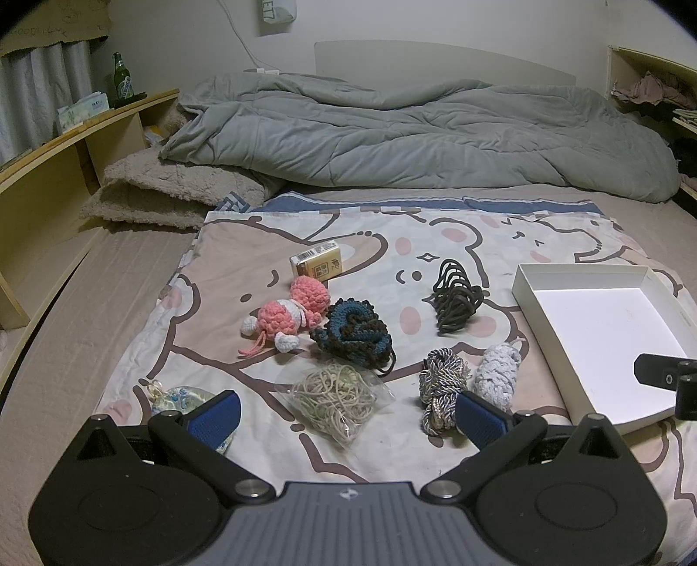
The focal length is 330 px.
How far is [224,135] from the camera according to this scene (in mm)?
616

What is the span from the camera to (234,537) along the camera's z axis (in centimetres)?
4.5

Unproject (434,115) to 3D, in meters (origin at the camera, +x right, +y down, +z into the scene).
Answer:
(0.278, -0.653, 0.875)

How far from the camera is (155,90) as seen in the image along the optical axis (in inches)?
36.38

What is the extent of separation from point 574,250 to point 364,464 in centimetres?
56.5

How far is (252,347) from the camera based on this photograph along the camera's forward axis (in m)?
0.395

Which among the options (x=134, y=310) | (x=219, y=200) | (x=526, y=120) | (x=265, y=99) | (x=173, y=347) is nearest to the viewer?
(x=173, y=347)

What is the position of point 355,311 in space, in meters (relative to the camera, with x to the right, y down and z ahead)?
(0.008, -0.007, 0.372)

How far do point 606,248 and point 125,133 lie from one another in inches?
54.55

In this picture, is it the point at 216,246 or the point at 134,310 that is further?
the point at 216,246

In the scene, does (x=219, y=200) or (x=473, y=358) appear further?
(x=219, y=200)

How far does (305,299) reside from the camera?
16.58 inches

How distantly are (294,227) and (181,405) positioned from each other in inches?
15.75

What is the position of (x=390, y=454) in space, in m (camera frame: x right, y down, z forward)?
(0.041, 0.131, 0.293)

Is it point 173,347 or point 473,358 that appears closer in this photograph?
point 473,358

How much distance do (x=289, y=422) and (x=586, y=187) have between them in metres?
1.058

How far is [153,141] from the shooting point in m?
0.906

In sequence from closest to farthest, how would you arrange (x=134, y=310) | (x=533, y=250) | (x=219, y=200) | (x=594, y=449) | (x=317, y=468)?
1. (x=594, y=449)
2. (x=317, y=468)
3. (x=134, y=310)
4. (x=533, y=250)
5. (x=219, y=200)

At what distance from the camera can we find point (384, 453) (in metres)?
0.294

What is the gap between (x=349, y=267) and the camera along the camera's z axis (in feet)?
1.695

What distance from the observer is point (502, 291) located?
455 mm

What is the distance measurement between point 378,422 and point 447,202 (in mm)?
541

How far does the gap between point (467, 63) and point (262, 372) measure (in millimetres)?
1336
